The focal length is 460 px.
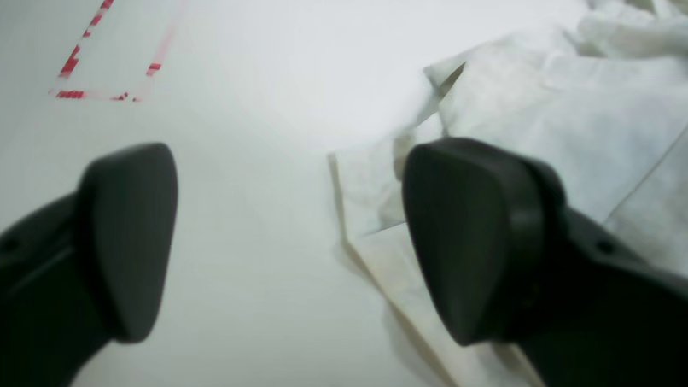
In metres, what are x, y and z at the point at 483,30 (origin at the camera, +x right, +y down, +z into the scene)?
(0.109, -0.128, 0.374)

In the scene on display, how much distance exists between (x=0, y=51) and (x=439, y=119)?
1.316 feet

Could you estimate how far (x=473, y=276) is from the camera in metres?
0.084

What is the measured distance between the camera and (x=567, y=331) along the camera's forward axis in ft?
0.249

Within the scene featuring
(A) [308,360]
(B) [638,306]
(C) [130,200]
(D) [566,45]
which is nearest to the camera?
(B) [638,306]

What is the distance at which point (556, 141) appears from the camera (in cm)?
24.6

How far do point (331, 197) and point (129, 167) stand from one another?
202 mm

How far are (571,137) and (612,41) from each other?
123 mm

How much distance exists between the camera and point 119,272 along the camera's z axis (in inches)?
3.19

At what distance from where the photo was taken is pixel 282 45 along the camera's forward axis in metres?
0.384

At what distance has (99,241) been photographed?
76 millimetres

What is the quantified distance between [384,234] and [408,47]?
17.7 centimetres

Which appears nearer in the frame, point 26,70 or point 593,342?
point 593,342

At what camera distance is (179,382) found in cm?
22.4

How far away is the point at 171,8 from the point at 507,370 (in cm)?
41.2

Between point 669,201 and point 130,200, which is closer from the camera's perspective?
point 130,200

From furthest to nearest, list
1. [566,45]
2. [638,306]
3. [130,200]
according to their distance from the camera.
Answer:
1. [566,45]
2. [130,200]
3. [638,306]

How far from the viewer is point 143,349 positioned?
23.4 centimetres

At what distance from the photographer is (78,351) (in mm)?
75

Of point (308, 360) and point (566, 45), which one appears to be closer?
point (308, 360)

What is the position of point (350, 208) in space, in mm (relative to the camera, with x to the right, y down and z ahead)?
(3, 9, 275)

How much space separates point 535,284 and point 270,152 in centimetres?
25.0

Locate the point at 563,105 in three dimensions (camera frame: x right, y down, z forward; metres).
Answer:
(0.117, -0.047, 0.257)
